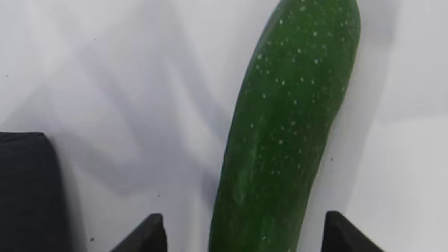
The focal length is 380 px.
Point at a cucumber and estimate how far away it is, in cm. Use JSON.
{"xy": [281, 166], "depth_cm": 16.5}
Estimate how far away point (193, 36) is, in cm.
22.5
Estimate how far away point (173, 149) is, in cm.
23.4
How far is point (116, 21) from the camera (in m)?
0.248
